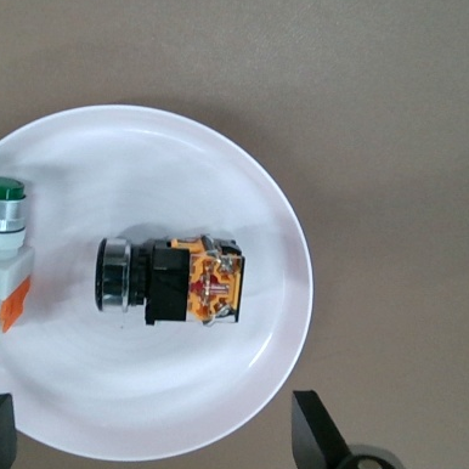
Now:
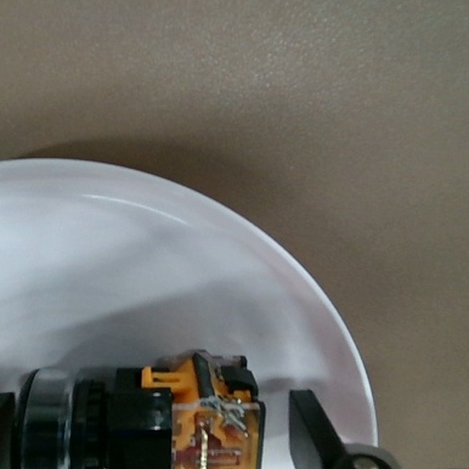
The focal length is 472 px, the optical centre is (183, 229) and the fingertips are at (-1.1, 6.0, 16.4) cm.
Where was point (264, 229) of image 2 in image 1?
[254, 157]
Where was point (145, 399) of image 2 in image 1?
[174, 253]
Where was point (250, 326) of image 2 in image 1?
[238, 220]
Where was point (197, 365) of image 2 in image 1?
[204, 241]
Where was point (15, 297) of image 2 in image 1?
[92, 195]
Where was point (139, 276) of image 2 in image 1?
[172, 184]
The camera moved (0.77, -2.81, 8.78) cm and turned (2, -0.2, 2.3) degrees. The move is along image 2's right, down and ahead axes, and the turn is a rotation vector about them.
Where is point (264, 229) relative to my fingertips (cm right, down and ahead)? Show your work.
Same point in image 1: (254, 157)
Lens distortion: small
Without the rotation = (254, 157) rotated by (-2, 0.2, -2.3) degrees = (253, 171)
Parallax in y = 171 − 229 = -58 px
Pixels from centre = 171 − 229 = -58 px
Depth = (focal length × move down − pixels from centre × move ahead) / parallax = (472 × (-2.81) − (-58) × 8.78) / (-58) = (-1326.32 − (-509.24)) / (-58) = -817.08 / (-58) = 14.1 cm
Right of the camera = (x − centre x) × depth / focal length = (264 − 183) × 14.1 / 472 = 2.4 cm
Down from the camera = (y − centre y) × depth / focal length = (229 − 229) × 14.1 / 472 = 0.0 cm
Offset = (right, down, depth) − fingertips = (2.4, 0.0, 14.1) − (-1.1, 6.0, 16.4) = (3.5, -6.0, -2.3) cm
Between the fingers? no
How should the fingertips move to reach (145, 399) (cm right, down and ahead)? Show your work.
Same point in image 1: (174, 253)
Lens distortion: small
Without the rotation = (174, 253) rotated by (-2, 0.2, -2.3) degrees = (177, 270)
Parallax in y = 270 − 399 = -129 px
Pixels from centre = 270 − 229 = 41 px
Depth = (focal length × move down − pixels from centre × move ahead) / parallax = (472 × (-2.81) − 41 × 8.78) / (-129) = (-1326.32 − 359.98) / (-129) = -1686.3 / (-129) = 13.1 cm
Right of the camera = (x − centre x) × depth / focal length = (145 − 183) × 13.1 / 472 = -1.1 cm
Down from the camera = (y − centre y) × depth / focal length = (399 − 229) × 13.1 / 472 = 4.7 cm
Offset = (right, down, depth) − fingertips = (-1.1, 4.7, 13.1) − (-1.1, 6.0, 16.4) = (0.0, -1.3, -3.3) cm
Between the fingers? maybe
